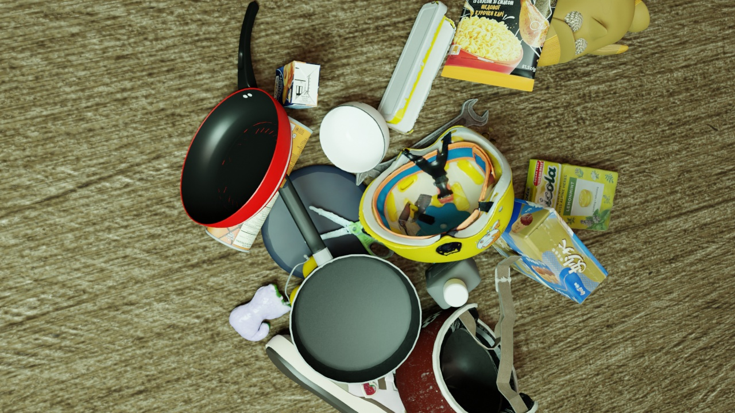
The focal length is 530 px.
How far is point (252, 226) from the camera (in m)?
0.79
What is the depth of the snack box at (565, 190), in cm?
98.5
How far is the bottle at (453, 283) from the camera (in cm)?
86.5
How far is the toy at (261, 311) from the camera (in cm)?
87.9
